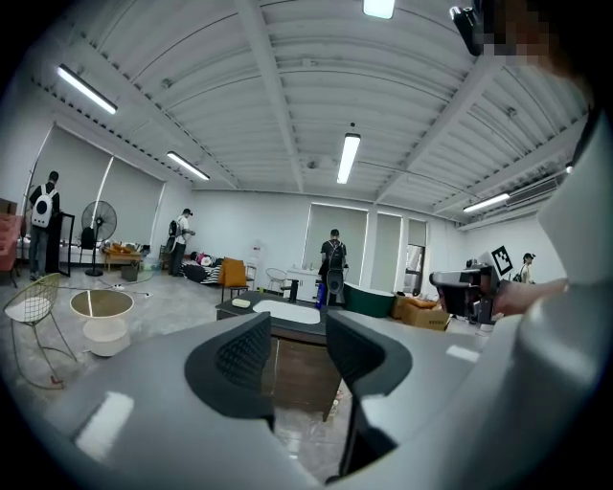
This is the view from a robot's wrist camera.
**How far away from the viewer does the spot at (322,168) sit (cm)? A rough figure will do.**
283 cm.

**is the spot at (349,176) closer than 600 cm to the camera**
Yes.

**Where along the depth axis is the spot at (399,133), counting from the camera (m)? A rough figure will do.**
1.50 m.

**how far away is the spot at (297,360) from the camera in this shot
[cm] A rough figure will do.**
66 cm.

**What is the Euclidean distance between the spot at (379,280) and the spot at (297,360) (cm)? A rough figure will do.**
356 cm.

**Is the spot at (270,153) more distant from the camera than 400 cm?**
No.

